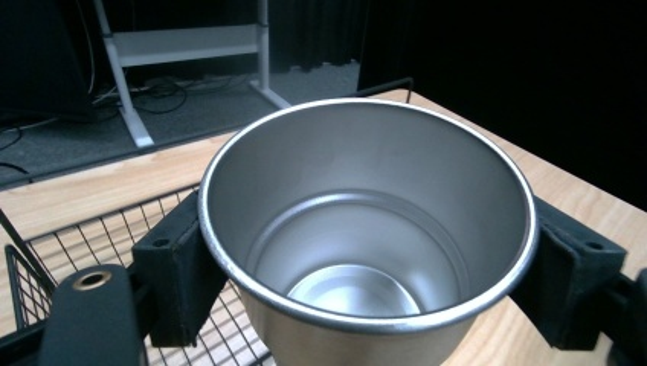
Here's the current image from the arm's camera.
What's the camera's distance to point [428, 241] in centimetres? Return JSON. Answer: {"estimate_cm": 10.5}
What's the camera's distance to point [25, 130] in centimetres? Return JSON. Answer: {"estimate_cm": 150.1}
What's the camera's distance to point [321, 92] in centimetres? Return JSON. Answer: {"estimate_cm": 209.0}
What's the camera's distance to the steel cup at [366, 229] in centimetres? Return JSON. Answer: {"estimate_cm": 11.8}
